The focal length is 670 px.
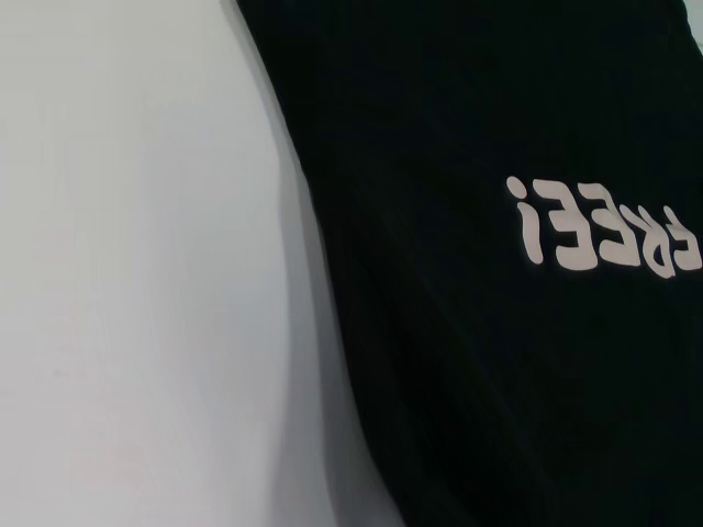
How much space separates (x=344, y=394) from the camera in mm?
238

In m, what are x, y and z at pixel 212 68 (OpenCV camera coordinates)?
(-0.052, -0.079, 0.266)

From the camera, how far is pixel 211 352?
215 millimetres

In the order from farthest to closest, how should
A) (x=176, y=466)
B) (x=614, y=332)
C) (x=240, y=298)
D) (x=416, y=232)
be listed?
1. (x=614, y=332)
2. (x=416, y=232)
3. (x=240, y=298)
4. (x=176, y=466)

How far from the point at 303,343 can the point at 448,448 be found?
2.42 inches

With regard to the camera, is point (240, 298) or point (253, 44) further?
point (253, 44)

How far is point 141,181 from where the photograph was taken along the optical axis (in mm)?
226

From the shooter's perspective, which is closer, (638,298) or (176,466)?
(176,466)

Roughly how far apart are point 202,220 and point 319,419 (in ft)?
0.262

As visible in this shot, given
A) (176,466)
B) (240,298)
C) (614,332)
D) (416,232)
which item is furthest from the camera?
(614,332)

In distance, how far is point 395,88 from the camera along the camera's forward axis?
323mm

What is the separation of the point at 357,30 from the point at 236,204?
0.129 m

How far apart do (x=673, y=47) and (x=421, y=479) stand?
1.654 feet

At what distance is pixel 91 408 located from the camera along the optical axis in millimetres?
187

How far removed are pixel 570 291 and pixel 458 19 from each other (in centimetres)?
17.1

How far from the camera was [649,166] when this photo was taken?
17.88 inches

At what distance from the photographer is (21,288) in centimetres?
19.0

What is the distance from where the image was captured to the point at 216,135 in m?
0.253

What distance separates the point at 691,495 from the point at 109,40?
1.070ft

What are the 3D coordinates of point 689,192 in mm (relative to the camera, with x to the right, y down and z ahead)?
(241, -52, 473)

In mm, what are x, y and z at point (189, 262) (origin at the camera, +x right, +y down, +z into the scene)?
(-52, -1, 224)

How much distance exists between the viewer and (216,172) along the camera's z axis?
0.246 meters

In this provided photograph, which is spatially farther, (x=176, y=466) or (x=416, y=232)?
(x=416, y=232)
